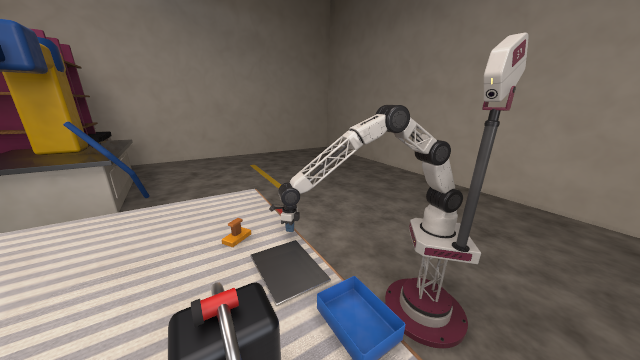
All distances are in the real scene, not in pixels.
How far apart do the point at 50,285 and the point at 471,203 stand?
1821 millimetres

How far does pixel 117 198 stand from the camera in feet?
10.205

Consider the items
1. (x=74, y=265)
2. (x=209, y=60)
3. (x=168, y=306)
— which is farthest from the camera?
(x=209, y=60)

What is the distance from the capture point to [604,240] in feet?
8.680

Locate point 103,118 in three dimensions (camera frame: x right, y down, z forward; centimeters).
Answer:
(-466.0, -132.4, 484.4)

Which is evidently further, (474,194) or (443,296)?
(443,296)

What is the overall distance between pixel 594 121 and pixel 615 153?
451 millimetres

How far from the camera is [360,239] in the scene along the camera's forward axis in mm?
2575

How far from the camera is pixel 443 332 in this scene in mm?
1486

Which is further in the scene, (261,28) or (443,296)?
(261,28)

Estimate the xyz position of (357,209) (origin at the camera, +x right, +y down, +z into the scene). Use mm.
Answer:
(552, 434, 3310)

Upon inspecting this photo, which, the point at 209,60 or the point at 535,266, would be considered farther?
the point at 209,60

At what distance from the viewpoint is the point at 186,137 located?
18.878ft

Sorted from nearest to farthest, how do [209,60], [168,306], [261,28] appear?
[168,306], [209,60], [261,28]

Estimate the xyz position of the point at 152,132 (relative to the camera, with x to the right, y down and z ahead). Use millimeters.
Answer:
(-3988, -1131, 5358)

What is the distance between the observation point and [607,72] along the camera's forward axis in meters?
2.714

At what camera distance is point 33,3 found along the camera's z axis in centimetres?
396.2

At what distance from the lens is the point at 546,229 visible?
2.862 metres

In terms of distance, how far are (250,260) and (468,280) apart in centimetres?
199.9

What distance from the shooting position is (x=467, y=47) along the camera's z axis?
3912 mm

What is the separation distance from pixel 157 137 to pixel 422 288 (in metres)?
6.298

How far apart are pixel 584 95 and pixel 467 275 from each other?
295.6 centimetres

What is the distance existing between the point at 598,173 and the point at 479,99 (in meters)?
1.835
